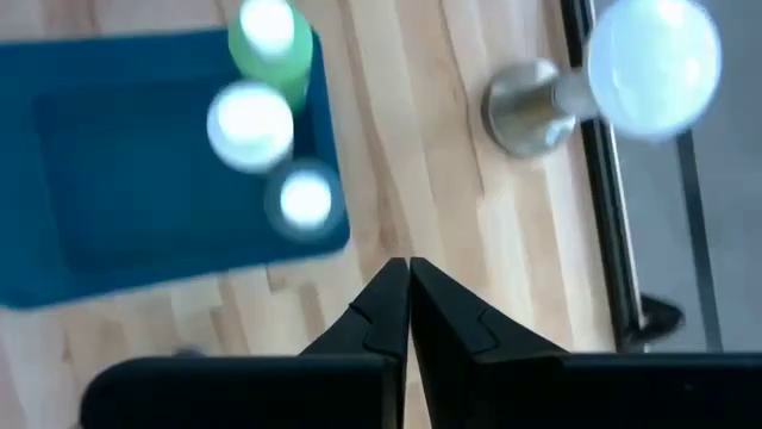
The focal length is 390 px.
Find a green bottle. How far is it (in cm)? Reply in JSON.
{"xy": [270, 31], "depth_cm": 20.2}
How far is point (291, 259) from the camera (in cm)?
31.4
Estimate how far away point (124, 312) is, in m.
0.343
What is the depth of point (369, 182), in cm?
38.4
